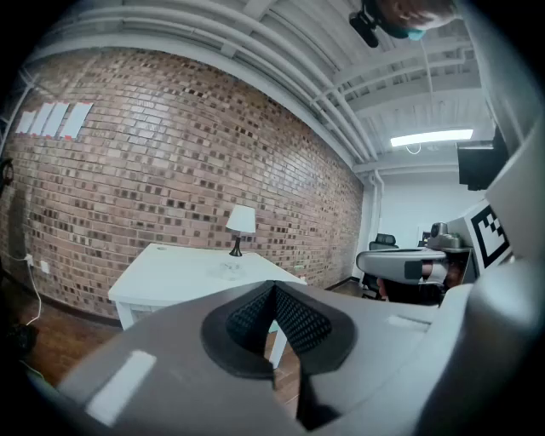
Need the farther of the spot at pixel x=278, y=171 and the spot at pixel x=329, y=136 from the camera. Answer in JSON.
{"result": "spot at pixel x=329, y=136"}

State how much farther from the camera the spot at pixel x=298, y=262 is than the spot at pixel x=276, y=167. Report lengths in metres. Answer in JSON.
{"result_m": 0.25}

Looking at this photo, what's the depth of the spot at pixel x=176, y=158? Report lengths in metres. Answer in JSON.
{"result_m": 0.70}

